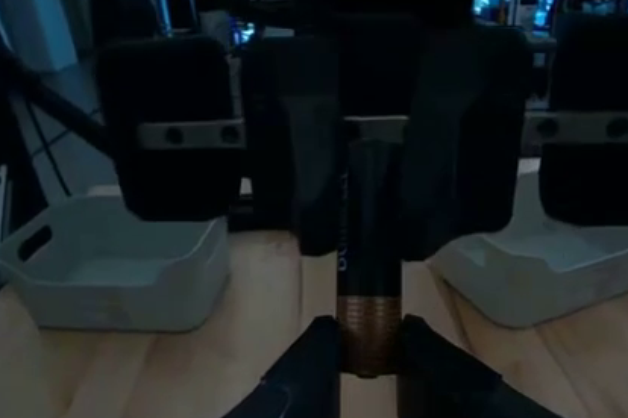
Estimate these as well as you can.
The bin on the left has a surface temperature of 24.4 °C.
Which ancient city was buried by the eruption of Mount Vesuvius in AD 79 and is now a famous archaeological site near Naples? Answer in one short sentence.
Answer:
The city was Pompeii.
how far away is the dark battery seen at (369, 253) from the camera in this shot
Answer:
98 millimetres
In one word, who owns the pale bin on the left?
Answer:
Unknown
Need the dark battery seen at (369, 253)'s length.
Answer:
48 millimetres
how wide the dark battery seen at (369, 253) is?
Answer:
13 millimetres
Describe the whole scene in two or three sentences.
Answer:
A dimly lit view shows a dark gripper holding an upright black and copper-coloured cylinder that looks like a battery. Pale open bins sit to the left and right on a light wooden surface. The background is dark, with a few bluish lights near the top.
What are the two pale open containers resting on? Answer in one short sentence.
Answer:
They are resting on a wooden surface.
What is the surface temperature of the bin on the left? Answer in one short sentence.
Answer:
Its surface temperature is 24.4 °C.
